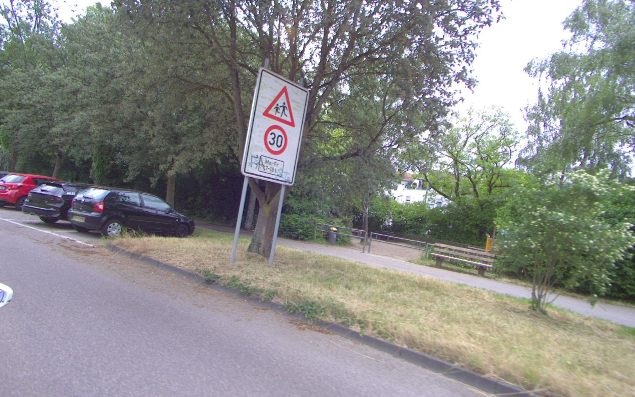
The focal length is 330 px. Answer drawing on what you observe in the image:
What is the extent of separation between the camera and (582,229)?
636 cm

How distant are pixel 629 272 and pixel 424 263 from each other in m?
6.20

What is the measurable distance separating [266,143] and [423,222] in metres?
31.5

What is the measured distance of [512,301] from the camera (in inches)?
297

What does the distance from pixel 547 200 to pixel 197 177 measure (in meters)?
21.4

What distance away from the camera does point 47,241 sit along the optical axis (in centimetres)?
793

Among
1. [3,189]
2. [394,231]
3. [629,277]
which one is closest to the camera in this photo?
[629,277]

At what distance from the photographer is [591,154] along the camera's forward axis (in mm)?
12279

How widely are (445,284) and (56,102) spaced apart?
1912 cm

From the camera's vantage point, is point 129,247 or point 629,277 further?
point 629,277

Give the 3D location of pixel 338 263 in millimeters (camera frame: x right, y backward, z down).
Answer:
(544, -9251, 1541)

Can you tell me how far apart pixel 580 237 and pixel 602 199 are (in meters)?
0.75

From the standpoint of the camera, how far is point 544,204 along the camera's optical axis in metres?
6.11

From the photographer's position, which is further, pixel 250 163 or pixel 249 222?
pixel 249 222

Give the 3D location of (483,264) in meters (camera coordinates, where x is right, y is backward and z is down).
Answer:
(6.14, -12.16, 2.06)

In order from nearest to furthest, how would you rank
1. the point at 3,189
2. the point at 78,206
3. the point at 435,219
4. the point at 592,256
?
the point at 592,256 → the point at 78,206 → the point at 3,189 → the point at 435,219

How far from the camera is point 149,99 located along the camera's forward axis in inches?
281

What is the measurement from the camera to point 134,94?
749cm

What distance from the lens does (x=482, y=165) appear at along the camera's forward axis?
27.0 meters

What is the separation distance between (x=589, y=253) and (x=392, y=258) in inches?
369

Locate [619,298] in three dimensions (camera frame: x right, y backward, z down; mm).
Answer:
(9742, -10583, 2858)

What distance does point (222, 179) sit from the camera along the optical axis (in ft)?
68.5

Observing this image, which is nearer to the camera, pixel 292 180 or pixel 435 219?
pixel 292 180
